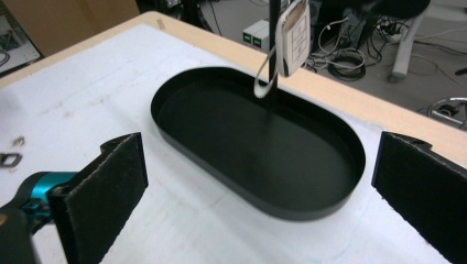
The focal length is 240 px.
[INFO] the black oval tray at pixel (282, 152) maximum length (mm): 295
